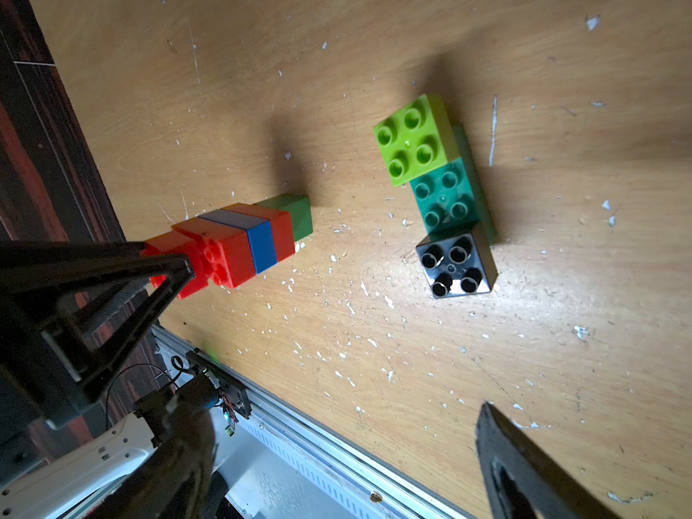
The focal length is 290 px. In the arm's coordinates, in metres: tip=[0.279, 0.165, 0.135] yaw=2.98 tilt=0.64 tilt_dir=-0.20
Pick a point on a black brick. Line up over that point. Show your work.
Black brick: pixel (456, 264)
Where the gripper would land: (438, 297)
Offset right in the picture ≈ 0.005 m
Offset up in the picture ≈ 0.019 m
Picture right, in the arm's axes = (cos(yaw), sin(yaw)) = (cos(2.98), sin(2.98)) = (-0.987, 0.161)
Picture up, in the arm's axes = (-sin(yaw), cos(yaw)) = (-0.161, -0.987)
Move = offset right × picture right + offset up × picture up = 0.005 × (-0.987, 0.161) + 0.019 × (-0.161, -0.987) = (-0.008, -0.018) m
Goal = tip + move = (0.279, 0.165) + (-0.008, -0.018) = (0.271, 0.147) m
Distance to move = √((-0.008)² + (-0.018)²) = 0.01970 m
Lined up to begin with (within 0.02 m)? 0.01970 < 0.02, so yes
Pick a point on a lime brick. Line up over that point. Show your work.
Lime brick: pixel (411, 139)
Where the gripper would land: (438, 297)
Offset right in the picture ≈ -0.025 m
Offset up in the picture ≈ 0.074 m
Picture right, in the arm's axes = (cos(yaw), sin(yaw)) = (cos(2.98), sin(2.98)) = (-0.987, 0.161)
Picture up, in the arm's axes = (-sin(yaw), cos(yaw)) = (-0.161, -0.987)
Move = offset right × picture right + offset up × picture up = -0.025 × (-0.987, 0.161) + 0.074 × (-0.161, -0.987) = (0.013, -0.077) m
Goal = tip + move = (0.279, 0.165) + (0.013, -0.077) = (0.292, 0.088) m
Distance to move = √(0.013² + (-0.077)²) = 0.078 m
Lined up to begin with (within 0.02 m)? 0.078 ≥ 0.02, so no
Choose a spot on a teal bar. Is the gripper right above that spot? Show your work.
Teal bar: pixel (446, 198)
Where the gripper would land: (438, 297)
Offset right in the picture ≈ -0.009 m (measured in the arm's xy plane; from this camera angle, the point appears right of the landing spot)
Offset up in the picture ≈ 0.045 m
Picture right, in the arm's axes = (cos(yaw), sin(yaw)) = (cos(2.98), sin(2.98)) = (-0.987, 0.161)
Picture up, in the arm's axes = (-sin(yaw), cos(yaw)) = (-0.161, -0.987)
Move = offset right × picture right + offset up × picture up = -0.009 × (-0.987, 0.161) + 0.045 × (-0.161, -0.987) = (0.002, -0.046) m
Goal = tip + move = (0.279, 0.165) + (0.002, -0.046) = (0.281, 0.119) m
Distance to move = √(0.002² + (-0.046)²) = 0.046 m
Lined up (within 0.02 m)? 0.046 ≥ 0.02, so no
